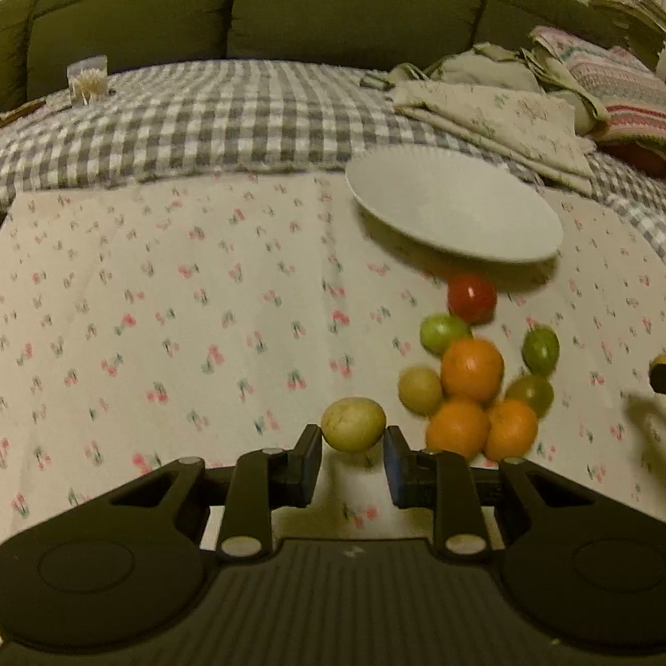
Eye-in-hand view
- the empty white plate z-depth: 0.372 meters
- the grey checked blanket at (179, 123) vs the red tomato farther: The grey checked blanket
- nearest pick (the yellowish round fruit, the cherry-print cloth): The yellowish round fruit
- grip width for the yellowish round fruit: 0.026 meters
